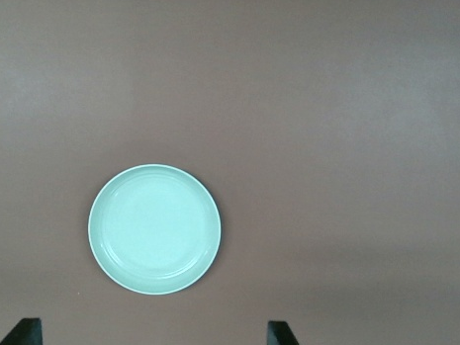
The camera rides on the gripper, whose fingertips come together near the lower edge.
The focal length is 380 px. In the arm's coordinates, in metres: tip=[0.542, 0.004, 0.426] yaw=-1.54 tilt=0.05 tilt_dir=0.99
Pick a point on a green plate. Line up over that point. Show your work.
Green plate: at (153, 218)
Spot straight below the gripper: (186, 205)
Error right in the image ~ -0.051 m
Error up in the image ~ -0.020 m
Image right, in the arm's axes = (cos(yaw), sin(yaw)) = (cos(-1.54), sin(-1.54)) = (0.031, -1.000)
Image up, in the arm's axes = (-sin(yaw), cos(yaw)) = (1.000, 0.031)
Move = error right * image right + error up * image up = -0.051 * (0.031, -1.000) + (-0.020) * (1.000, 0.031) = (-0.022, 0.050) m
New position = tip + move = (0.542, 0.004) + (-0.022, 0.050) = (0.520, 0.054) m
Distance to move = sqrt((-0.022)**2 + 0.050**2) = 0.055 m
Lined up already (within 0.02 m)? 0.055 >= 0.02, so no
